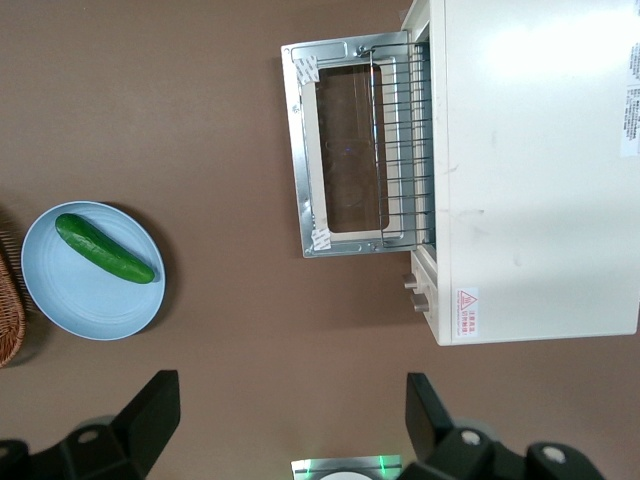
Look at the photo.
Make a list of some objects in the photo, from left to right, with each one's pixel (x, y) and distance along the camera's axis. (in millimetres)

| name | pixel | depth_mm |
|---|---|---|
| brown wicker basket | [12, 313] | 616 |
| light blue plate | [83, 299] | 620 |
| green cucumber | [83, 237] | 566 |
| white toaster oven | [495, 144] | 352 |

